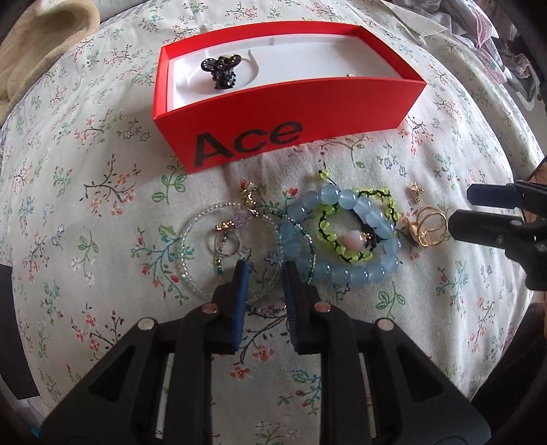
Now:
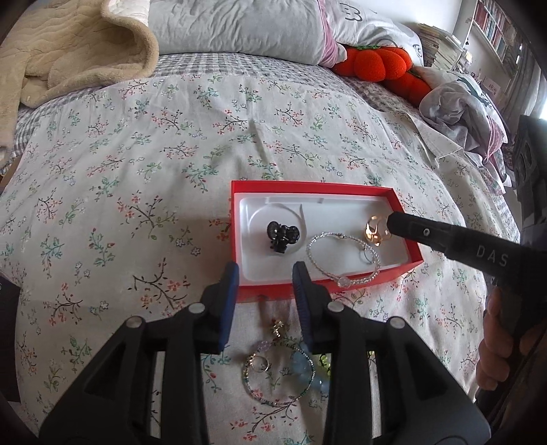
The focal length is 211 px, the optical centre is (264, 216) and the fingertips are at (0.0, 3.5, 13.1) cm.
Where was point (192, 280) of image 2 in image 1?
[142, 166]
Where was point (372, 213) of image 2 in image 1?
[343, 51]
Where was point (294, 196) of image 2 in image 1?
[238, 43]
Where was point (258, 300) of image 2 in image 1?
[220, 166]
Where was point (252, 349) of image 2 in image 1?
[219, 223]
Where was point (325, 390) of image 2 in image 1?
[340, 285]
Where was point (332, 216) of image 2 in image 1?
[290, 53]
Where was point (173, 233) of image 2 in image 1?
[121, 128]
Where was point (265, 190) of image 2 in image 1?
[203, 45]
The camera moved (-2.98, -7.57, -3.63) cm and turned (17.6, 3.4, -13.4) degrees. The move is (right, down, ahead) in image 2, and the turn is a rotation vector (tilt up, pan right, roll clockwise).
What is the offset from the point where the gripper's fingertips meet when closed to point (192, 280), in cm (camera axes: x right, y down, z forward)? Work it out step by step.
Same point in image 1: (142, 166)
Lens distortion: too large to triangulate
Estimated depth ≈ 17.8 cm
Right of the camera ≈ -6.5 cm
Down from the camera ≈ 5.8 cm
From the fingertips = (right, down, depth) - fingertips = (-6.5, 5.8, 17.8) - (0.0, 3.5, 13.1) = (-6.5, 2.3, 4.7) cm
Is that point where the fingertips would close? no
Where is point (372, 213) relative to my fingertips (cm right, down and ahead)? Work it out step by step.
Same point in image 1: (343, 51)
Lens distortion: too large to triangulate
Estimated depth ≈ 20.2 cm
Right of the camera ≈ 11.4 cm
Down from the camera ≈ -0.2 cm
From the fingertips = (right, down, depth) - fingertips = (11.4, -0.2, 20.2) - (0.0, 3.5, 13.1) = (11.4, -3.7, 7.1) cm
Is that point where the fingertips would close? no
